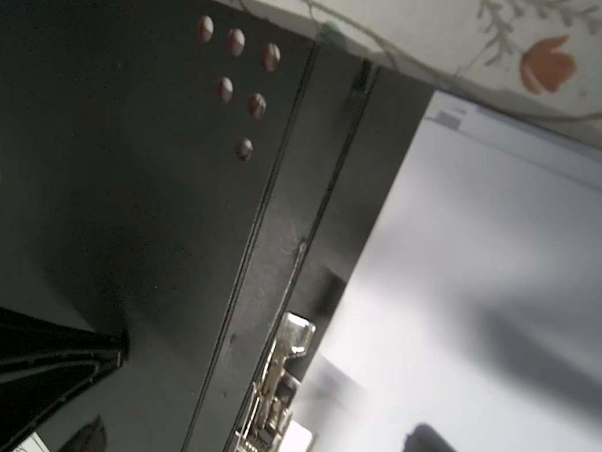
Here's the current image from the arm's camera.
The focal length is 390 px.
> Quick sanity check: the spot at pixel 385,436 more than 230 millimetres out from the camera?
No
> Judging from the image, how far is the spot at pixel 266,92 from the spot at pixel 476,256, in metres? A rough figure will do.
Close to 0.08 metres.
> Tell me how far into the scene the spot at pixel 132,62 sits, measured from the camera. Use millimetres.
Estimated at 156 millimetres.
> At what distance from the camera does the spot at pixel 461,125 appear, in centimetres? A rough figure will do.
11 centimetres, roughly.
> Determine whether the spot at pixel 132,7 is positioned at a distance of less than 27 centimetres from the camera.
Yes
